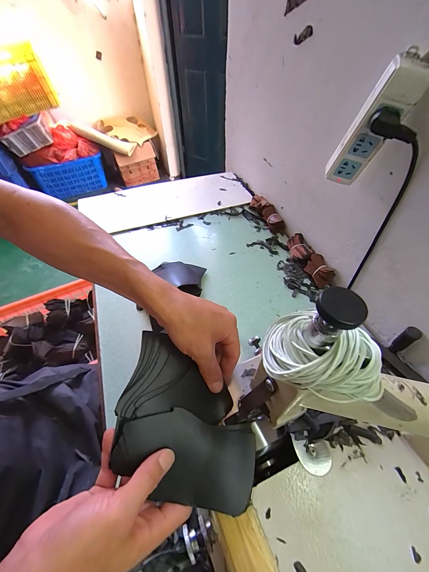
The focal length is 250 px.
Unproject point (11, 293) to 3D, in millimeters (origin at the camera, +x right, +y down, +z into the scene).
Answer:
(-1412, 50, 1712)

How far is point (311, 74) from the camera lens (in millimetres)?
606

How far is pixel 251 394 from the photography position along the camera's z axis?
213 mm

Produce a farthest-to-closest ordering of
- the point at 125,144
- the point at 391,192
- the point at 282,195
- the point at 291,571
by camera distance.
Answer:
the point at 125,144, the point at 282,195, the point at 391,192, the point at 291,571

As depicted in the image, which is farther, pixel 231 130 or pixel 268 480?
pixel 231 130

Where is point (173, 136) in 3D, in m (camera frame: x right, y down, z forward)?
(-0.402, -1.470, 2.416)

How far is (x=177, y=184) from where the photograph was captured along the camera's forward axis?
35.31 inches

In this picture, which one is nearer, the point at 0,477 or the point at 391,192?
the point at 0,477

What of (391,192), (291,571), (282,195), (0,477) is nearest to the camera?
(291,571)

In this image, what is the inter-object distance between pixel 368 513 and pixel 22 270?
7.430 feet

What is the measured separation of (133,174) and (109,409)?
2.52 meters

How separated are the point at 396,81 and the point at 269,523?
0.53m

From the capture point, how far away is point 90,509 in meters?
0.18

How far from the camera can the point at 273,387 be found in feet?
0.63

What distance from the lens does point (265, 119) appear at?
829 millimetres

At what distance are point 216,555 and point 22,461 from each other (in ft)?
0.87

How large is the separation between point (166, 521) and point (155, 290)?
209mm

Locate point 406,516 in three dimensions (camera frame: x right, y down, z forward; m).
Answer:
(0.184, 0.220, 0.235)

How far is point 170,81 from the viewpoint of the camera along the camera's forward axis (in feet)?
6.71

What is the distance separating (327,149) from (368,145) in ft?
1.75

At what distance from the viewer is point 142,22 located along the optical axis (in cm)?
199.0

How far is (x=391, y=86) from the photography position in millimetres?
326

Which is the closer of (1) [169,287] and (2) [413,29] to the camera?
(1) [169,287]
